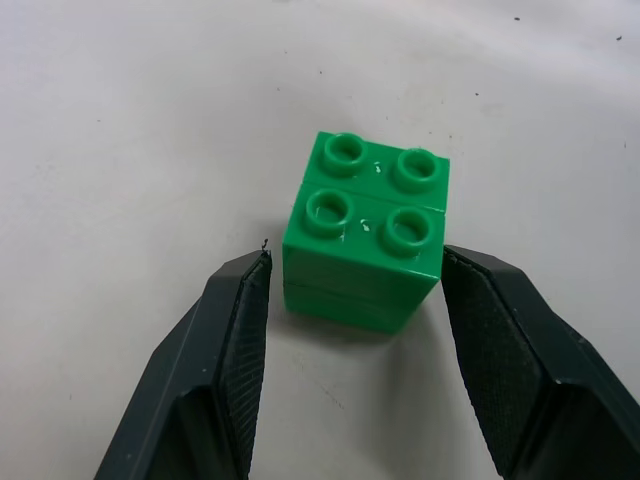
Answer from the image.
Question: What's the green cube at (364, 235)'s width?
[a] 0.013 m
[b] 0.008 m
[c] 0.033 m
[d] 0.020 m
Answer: c

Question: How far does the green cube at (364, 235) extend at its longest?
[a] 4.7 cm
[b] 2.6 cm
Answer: a

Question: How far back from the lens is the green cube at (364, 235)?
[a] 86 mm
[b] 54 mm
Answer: a

